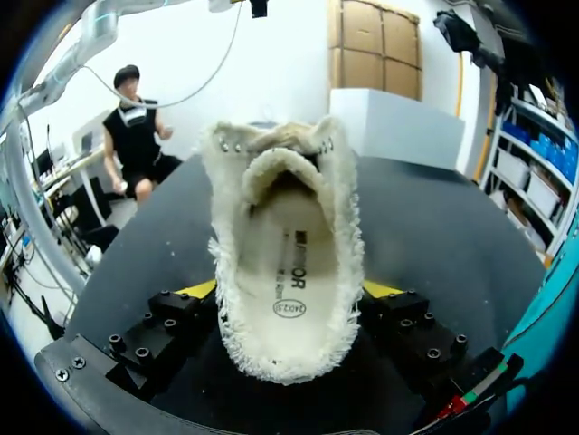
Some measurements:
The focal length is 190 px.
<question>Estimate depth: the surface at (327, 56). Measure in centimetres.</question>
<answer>107.9</answer>
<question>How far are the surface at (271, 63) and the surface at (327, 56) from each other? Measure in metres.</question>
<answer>0.435</answer>
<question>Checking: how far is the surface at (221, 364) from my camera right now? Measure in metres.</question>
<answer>0.081</answer>
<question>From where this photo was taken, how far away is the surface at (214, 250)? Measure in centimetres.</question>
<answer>8.9</answer>
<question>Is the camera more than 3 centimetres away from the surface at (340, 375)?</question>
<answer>yes</answer>
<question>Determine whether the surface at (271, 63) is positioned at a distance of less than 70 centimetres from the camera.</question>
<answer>no</answer>
